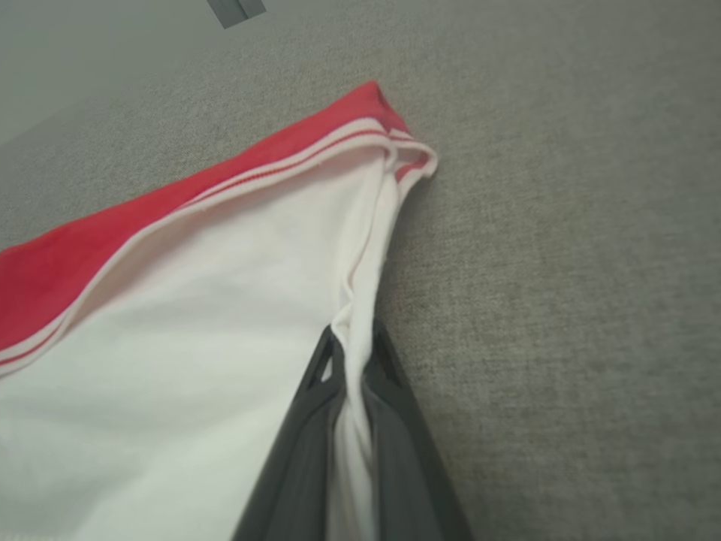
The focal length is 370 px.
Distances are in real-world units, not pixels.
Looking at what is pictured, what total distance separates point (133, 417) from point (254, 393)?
0.126ft

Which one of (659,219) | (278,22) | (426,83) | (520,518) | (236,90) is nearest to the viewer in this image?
(520,518)

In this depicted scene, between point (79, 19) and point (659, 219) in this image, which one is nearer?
point (659, 219)

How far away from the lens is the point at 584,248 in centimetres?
8.9

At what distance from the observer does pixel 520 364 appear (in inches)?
3.17

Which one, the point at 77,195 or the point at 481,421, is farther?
the point at 77,195

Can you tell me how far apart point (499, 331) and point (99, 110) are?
307mm

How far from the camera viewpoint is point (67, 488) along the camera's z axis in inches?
3.87

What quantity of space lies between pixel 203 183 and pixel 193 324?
59mm

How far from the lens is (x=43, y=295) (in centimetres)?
14.4

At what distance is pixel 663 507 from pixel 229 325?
0.106 meters

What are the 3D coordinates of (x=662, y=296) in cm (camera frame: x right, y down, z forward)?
(6.4, 0.6, 7.9)

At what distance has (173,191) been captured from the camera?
148mm

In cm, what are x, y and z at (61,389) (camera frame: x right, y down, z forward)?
(-9.6, 3.8, 11.1)

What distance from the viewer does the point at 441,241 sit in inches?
4.03

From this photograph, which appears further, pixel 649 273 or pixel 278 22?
pixel 278 22

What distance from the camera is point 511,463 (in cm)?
7.1

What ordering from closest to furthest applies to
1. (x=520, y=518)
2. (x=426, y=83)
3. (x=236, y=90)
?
(x=520, y=518), (x=426, y=83), (x=236, y=90)

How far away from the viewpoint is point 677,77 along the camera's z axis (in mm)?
109

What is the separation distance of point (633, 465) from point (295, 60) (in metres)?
0.202

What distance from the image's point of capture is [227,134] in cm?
16.7

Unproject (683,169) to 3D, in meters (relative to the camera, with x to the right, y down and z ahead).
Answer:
(0.079, -0.025, 0.093)

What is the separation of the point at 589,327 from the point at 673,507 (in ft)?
0.115
